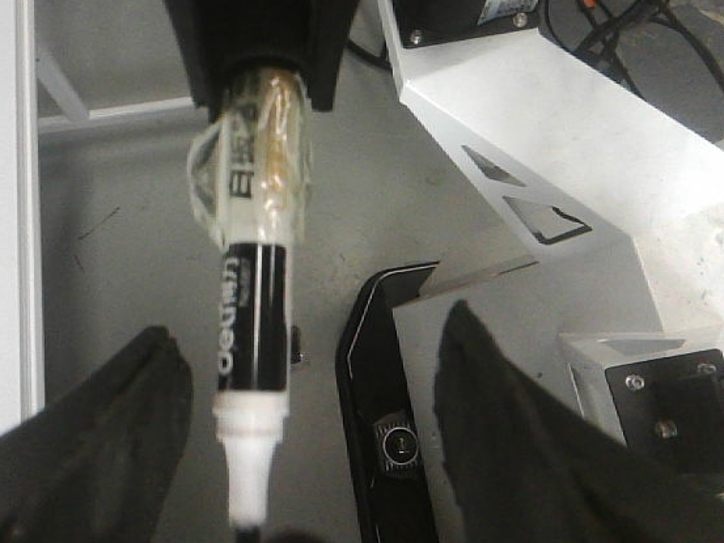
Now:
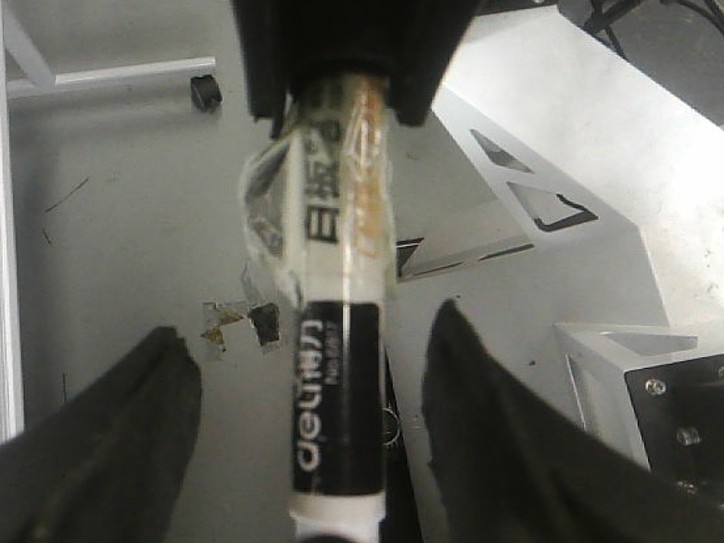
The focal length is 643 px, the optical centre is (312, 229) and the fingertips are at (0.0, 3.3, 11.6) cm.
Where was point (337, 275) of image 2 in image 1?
[251, 222]
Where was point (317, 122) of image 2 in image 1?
[240, 106]
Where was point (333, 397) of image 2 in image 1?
[246, 319]
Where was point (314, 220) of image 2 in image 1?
[235, 181]
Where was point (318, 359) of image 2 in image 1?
[234, 287]
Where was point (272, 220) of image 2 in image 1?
[210, 186]
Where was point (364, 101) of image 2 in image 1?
[277, 89]
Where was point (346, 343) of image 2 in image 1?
[258, 276]
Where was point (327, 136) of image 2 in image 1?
[247, 116]
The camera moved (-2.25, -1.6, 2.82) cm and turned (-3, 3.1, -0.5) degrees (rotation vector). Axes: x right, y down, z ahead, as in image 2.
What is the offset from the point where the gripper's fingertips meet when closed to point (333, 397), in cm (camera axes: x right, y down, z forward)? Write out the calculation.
In image 1: (246, 319)
Lens distortion: small
With the camera's turn undone = (246, 319) rotated by (3, -3.1, 0.5) degrees = (210, 285)
Parallax in x = 210 − 333 = -123 px
Pixels from centre = 210 − 312 = -102 px
Depth = (focal length × move right − pixels from centre × move ahead) ÷ parallax = (643 × (-2.25) − (-102) × 2.82) ÷ (-123) = (-1446.75 − (-287.64)) ÷ (-123) = -1159.11 ÷ (-123) = 9.4 cm
Right of the camera = (x − centre x) × depth ÷ focal length = (333 − 312) × 9.4 ÷ 643 = 0.3 cm
Down from the camera = (y − centre y) × depth ÷ focal length = (397 − 229) × 9.4 ÷ 643 = 2.5 cm
Offset = (right, down, depth) − fingertips = (0.3, 2.5, 9.4) − (0.0, 3.3, 11.6) = (0.3, -0.8, -2.2) cm
Between the fingers? maybe
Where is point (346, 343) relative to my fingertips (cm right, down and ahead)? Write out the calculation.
In image 1: (258, 276)
Lens distortion: small
With the camera's turn undone = (258, 276) rotated by (3, -3.1, 0.5) degrees = (223, 242)
Parallax in x = 223 − 346 = -123 px
Pixels from centre = 223 − 312 = -89 px
Depth = (focal length × move right − pixels from centre × move ahead) ÷ parallax = (643 × (-2.25) − (-89) × 2.82) ÷ (-123) = (-1446.75 − (-250.98)) ÷ (-123) = -1195.77 ÷ (-123) = 9.7 cm
Right of the camera = (x − centre x) × depth ÷ focal length = (346 − 312) × 9.7 ÷ 643 = 0.5 cm
Down from the camera = (y − centre y) × depth ÷ focal length = (343 − 229) × 9.7 ÷ 643 = 1.7 cm
Offset = (right, down, depth) − fingertips = (0.5, 1.7, 9.7) − (0.0, 3.3, 11.6) = (0.5, -1.6, -1.9) cm
Between the fingers? no
